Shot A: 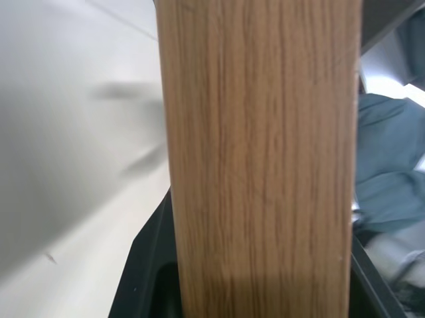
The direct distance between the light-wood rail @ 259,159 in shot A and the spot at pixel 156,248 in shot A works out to 0.034m.
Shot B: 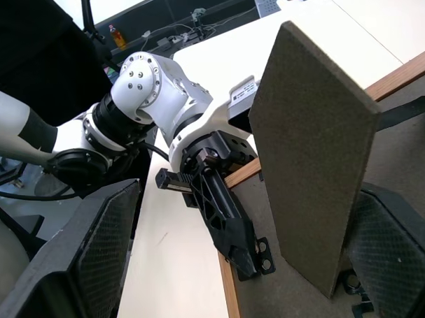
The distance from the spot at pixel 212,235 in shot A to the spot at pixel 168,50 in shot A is 0.039m.
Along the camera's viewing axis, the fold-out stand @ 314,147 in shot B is 0.078m out.
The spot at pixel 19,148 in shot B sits 0.283m from the camera.
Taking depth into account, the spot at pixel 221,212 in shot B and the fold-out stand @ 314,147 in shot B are 0.101m apart.
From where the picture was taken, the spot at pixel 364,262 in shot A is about 0.066m away.
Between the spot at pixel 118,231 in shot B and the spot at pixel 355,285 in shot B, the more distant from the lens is the spot at pixel 355,285 in shot B.
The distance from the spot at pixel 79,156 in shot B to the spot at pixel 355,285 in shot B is 0.295m.
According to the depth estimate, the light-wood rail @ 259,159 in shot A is 0.053m from the camera.
